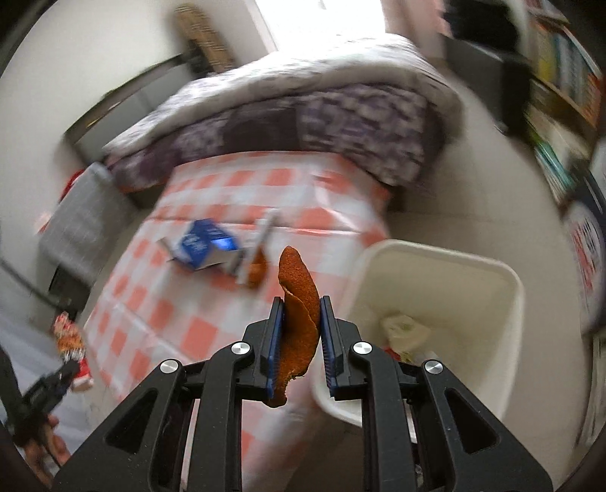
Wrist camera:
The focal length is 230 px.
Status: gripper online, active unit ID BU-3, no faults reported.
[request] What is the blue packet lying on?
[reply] The checked cloth
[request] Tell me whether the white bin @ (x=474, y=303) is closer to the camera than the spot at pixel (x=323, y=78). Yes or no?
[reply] yes
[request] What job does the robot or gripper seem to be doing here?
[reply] Picking up a piece of peel, perhaps to bin it
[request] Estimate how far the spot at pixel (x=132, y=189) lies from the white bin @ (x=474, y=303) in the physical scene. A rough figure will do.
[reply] Close to 151 cm.
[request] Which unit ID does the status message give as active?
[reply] BU-3
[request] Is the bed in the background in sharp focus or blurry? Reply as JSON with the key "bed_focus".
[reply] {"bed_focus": "blurry"}
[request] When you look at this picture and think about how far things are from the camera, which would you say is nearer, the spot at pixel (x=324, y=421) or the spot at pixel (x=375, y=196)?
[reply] the spot at pixel (x=324, y=421)
